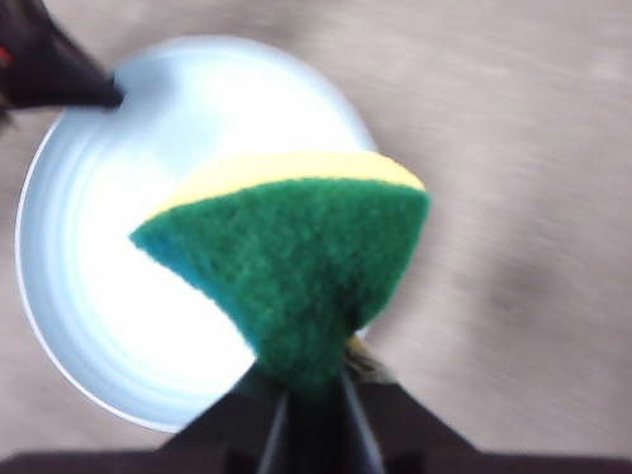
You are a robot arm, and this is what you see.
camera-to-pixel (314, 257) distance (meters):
0.102
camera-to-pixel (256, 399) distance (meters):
0.094
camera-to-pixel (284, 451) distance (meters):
0.093
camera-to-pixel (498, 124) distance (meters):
0.383
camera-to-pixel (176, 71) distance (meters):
0.382
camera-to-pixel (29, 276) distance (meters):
0.328
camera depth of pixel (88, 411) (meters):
0.340
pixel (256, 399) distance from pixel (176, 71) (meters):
0.329
